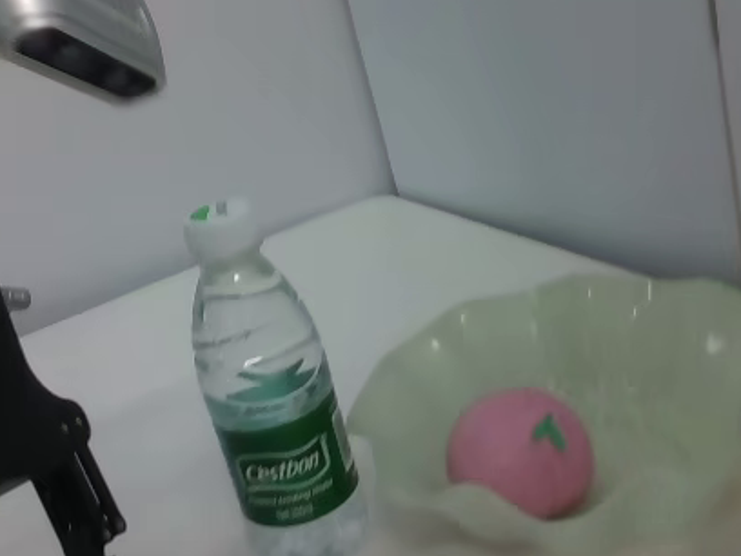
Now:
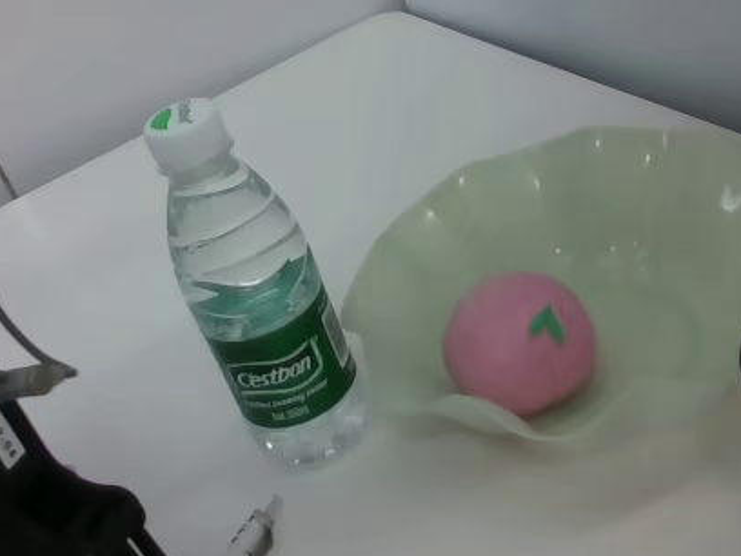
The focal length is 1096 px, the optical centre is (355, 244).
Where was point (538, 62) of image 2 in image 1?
[524, 237]
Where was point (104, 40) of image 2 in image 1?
[114, 197]
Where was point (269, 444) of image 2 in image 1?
[268, 547]
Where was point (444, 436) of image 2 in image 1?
[442, 548]
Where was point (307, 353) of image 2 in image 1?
[317, 449]
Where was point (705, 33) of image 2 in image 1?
[683, 208]
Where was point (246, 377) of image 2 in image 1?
[255, 469]
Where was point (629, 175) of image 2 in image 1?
[619, 317]
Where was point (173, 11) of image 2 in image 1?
[181, 176]
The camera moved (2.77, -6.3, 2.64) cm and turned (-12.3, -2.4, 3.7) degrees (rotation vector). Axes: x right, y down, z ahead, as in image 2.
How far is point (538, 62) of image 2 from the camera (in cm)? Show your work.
Match in image 1: (524, 237)
Lens distortion: small
With the camera's turn undone = (524, 237) rotated by (12.3, 2.4, -3.7) degrees = (568, -16)
Disparity in y = -16 - 62 = -78 px
Pixels from centre = -16 - 244 = -260 px
Depth = (focal length * move down - pixels from centre * move ahead) / disparity = (1096 * (-6.3) - (-260) * 2.64) / (-78) = (-6904.8 - (-686.4)) / (-78) = -6218.4 / (-78) = 79.7 cm
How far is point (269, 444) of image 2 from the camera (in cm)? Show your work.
Match in image 1: (268, 547)
Lens distortion: small
With the camera's turn undone = (268, 547) rotated by (12.3, 2.4, -3.7) degrees = (328, 307)
Disparity in y = 307 - 444 = -137 px
Pixels from centre = 307 - 244 = 63 px
Depth = (focal length * move down - pixels from centre * move ahead) / disparity = (1096 * (-6.3) - 63 * 2.64) / (-137) = (-6904.8 - 166.32) / (-137) = -7071.12 / (-137) = 51.6 cm
